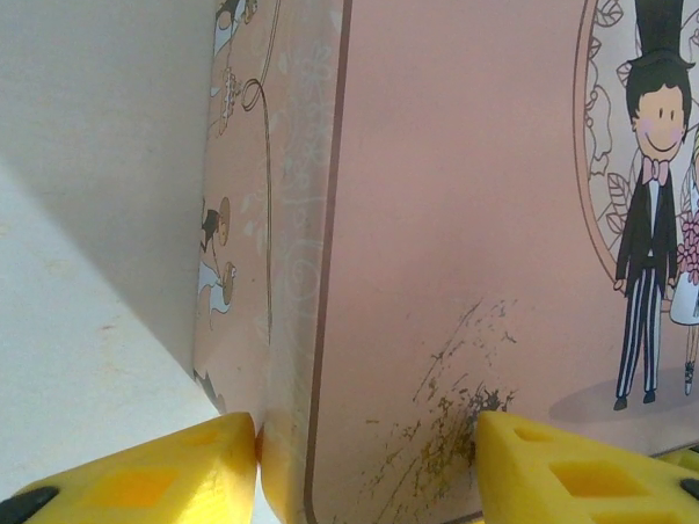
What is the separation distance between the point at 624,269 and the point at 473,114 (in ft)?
0.201

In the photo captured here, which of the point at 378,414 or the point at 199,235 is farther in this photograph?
the point at 199,235

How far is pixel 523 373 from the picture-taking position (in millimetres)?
95

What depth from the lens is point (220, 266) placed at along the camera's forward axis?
0.380 ft

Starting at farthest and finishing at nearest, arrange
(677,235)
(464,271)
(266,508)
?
1. (266,508)
2. (677,235)
3. (464,271)

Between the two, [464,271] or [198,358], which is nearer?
[464,271]

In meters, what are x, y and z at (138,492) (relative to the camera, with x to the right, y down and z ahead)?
(-0.034, 0.037, 0.072)

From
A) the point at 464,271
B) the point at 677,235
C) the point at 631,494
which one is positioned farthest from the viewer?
the point at 677,235

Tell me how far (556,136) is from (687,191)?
2.29 inches

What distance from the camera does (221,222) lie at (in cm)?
11.6

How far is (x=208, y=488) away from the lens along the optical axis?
6.7 centimetres

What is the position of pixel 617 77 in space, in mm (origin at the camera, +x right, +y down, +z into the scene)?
(61, -42, 102)

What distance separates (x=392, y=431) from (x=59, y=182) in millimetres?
107

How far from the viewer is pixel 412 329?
80 mm

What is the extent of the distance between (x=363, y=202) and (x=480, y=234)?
26 mm

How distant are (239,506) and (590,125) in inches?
4.17

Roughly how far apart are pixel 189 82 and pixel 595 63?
108mm

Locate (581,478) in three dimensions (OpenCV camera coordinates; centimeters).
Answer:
(3.6, 3.4, 7.0)

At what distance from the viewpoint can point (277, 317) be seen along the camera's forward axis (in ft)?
0.260

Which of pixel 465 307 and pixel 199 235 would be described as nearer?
pixel 465 307

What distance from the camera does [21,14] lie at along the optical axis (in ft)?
0.375

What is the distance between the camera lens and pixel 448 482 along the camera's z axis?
86mm

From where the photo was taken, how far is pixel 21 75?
115mm
